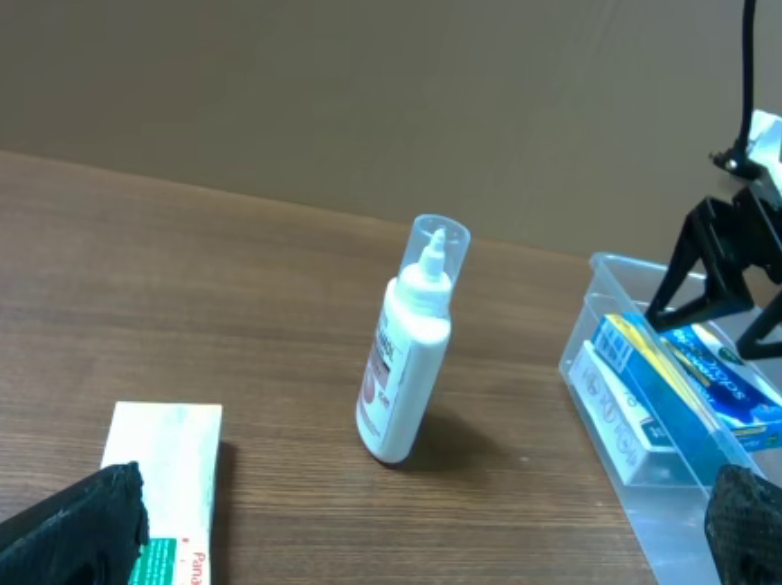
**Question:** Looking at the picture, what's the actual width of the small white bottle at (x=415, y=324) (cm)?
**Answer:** Somewhere near 3.7 cm.

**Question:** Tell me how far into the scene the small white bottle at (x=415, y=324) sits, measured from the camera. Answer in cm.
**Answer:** Roughly 28.8 cm from the viewpoint.

